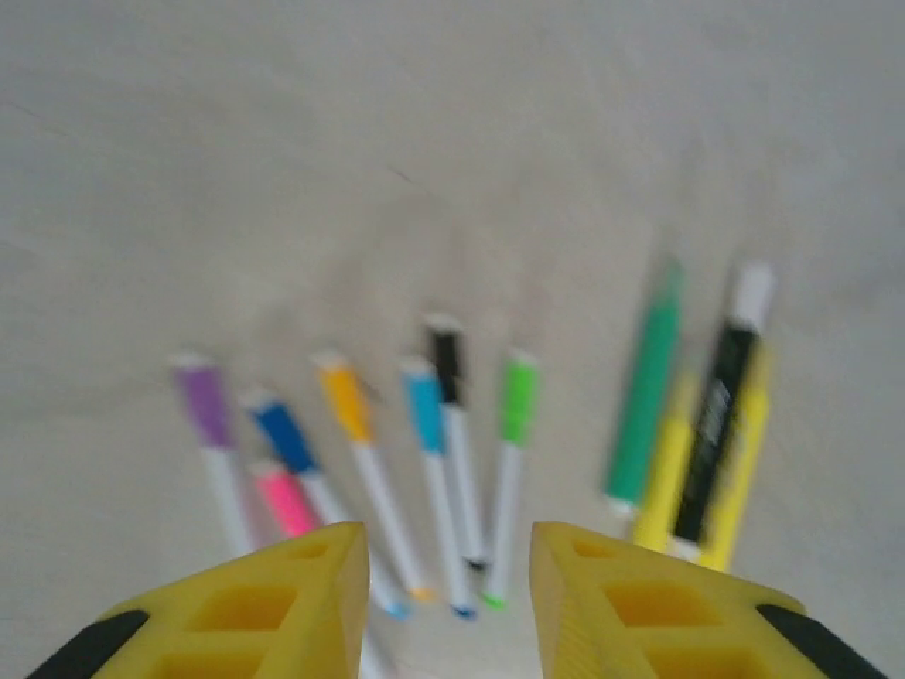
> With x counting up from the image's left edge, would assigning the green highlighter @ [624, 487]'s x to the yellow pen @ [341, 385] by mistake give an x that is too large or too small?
too large
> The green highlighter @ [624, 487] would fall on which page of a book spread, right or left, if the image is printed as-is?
right
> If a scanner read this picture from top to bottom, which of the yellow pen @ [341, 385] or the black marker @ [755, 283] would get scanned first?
the black marker
